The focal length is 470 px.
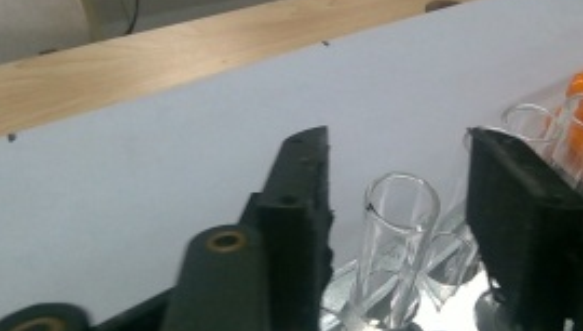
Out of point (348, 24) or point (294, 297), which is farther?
point (348, 24)

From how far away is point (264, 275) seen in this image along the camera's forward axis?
6.8 centimetres

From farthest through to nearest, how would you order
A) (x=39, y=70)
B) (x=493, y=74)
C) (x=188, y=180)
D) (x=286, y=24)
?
(x=286, y=24)
(x=39, y=70)
(x=493, y=74)
(x=188, y=180)

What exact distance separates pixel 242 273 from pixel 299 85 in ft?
0.80

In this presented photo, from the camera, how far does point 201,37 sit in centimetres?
37.5

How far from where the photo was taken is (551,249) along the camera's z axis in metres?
0.07

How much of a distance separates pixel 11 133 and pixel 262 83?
149 millimetres

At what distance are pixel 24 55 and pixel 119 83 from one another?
4.483ft

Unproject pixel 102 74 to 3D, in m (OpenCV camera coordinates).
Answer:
(-0.128, -0.062, 0.339)

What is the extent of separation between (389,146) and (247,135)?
8.2 cm

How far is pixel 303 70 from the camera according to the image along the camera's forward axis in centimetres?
31.4

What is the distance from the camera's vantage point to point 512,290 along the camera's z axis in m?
0.08

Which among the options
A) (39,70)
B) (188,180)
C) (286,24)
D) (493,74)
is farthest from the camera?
(286,24)

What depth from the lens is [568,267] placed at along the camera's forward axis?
7.5cm

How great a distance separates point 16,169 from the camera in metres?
0.25

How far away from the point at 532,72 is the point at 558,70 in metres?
0.02

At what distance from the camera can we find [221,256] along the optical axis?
0.07 metres

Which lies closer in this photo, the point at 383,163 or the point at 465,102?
the point at 383,163

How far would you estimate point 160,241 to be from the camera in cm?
22.3

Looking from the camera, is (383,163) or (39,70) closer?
(383,163)

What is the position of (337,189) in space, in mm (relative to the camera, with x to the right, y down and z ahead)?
(25, 12, 244)

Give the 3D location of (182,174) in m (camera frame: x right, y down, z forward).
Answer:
(-0.055, 0.004, 0.251)

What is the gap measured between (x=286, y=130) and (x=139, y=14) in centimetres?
155.0
